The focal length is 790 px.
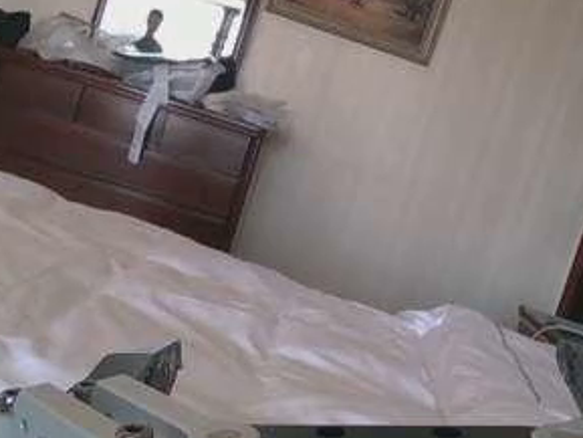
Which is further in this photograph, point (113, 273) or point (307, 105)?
point (307, 105)

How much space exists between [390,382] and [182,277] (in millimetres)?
472

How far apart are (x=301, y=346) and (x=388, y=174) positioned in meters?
2.551

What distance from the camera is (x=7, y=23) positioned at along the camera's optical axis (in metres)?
3.279

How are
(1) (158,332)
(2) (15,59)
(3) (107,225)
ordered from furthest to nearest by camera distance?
(2) (15,59)
(3) (107,225)
(1) (158,332)

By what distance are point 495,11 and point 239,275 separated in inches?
99.73

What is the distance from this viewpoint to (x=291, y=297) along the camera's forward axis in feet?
5.427

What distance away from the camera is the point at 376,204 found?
380.1 centimetres

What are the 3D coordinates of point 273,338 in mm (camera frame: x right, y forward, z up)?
(-28, 1308, -193)

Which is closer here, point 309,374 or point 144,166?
point 309,374

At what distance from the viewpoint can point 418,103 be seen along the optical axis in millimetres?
3738

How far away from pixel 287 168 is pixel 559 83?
1.371 meters

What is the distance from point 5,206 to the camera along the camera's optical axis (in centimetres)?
160.4

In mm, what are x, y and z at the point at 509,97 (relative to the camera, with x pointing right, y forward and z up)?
(1046, 3722, 583)

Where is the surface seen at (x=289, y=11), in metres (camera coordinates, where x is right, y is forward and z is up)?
(-0.008, 3.684, 0.982)

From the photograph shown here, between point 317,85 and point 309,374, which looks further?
point 317,85

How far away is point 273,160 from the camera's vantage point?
378.6 centimetres

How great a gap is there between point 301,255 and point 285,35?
3.460 feet

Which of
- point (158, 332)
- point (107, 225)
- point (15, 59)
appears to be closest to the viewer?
point (158, 332)

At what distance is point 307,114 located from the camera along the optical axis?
12.322 ft

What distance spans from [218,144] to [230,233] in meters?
0.374

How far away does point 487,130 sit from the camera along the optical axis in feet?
12.285

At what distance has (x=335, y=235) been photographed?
12.543ft
